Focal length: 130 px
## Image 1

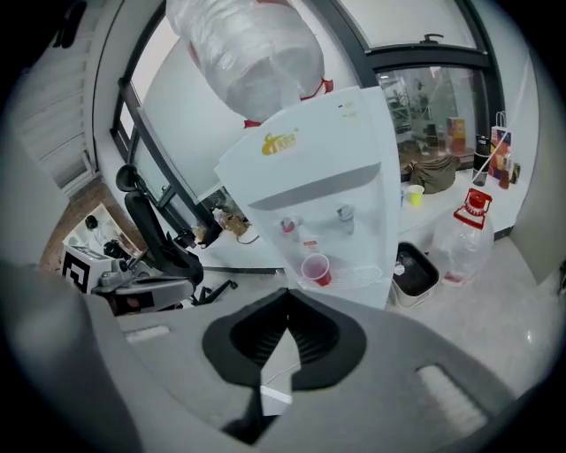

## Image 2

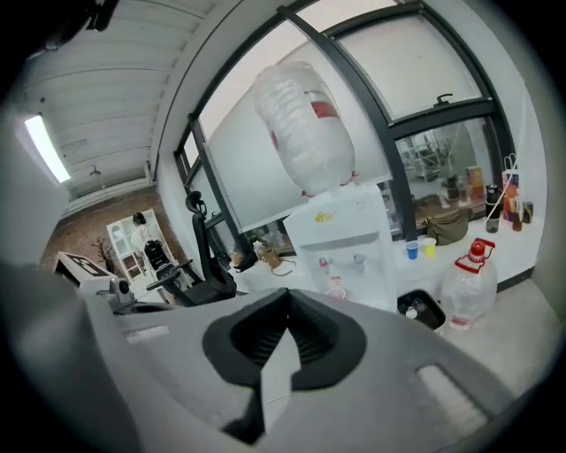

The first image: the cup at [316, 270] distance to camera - 13.5 inches.
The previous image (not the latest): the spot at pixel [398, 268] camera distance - 20.2 inches.
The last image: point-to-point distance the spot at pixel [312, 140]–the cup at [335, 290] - 20.2 inches.
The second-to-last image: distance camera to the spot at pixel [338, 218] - 10.5 inches.
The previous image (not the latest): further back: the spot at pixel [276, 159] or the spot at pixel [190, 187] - The spot at pixel [190, 187].
